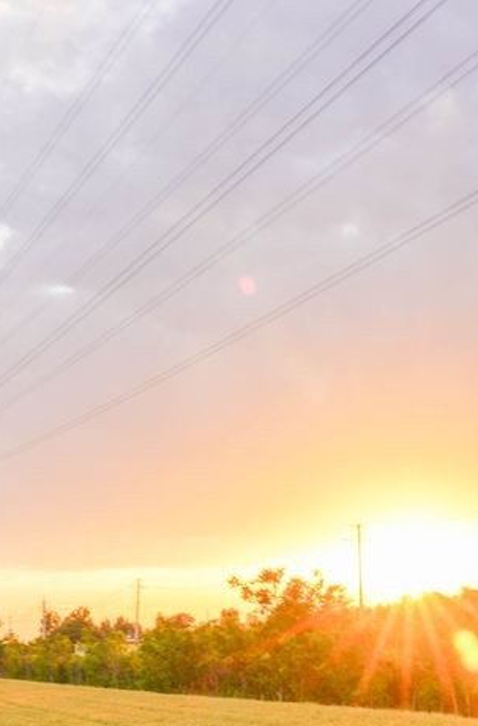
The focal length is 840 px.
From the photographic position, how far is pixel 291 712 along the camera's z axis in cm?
2539

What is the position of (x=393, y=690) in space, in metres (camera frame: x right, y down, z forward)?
(6.72, 14.37, 35.37)

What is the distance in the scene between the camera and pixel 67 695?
37.0m

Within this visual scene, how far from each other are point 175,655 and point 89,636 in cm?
3019

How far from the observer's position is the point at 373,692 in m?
35.9

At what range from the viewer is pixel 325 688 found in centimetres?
3942

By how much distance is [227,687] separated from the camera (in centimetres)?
4777

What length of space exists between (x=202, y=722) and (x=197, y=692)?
30.3 meters

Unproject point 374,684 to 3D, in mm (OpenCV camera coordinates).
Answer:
(5957, 14228, 35783)

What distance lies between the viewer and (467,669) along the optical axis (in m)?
31.8

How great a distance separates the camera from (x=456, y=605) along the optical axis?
3385 centimetres

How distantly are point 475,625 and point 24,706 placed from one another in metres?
17.1

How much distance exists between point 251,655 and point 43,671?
1254 inches

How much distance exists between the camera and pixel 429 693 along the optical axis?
33548mm

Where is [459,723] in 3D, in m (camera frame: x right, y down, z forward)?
(5.53, 9.12, 20.25)

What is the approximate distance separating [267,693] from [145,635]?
14.1 metres

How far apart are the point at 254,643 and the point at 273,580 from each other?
3.91 metres

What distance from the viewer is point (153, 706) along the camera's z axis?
28569mm
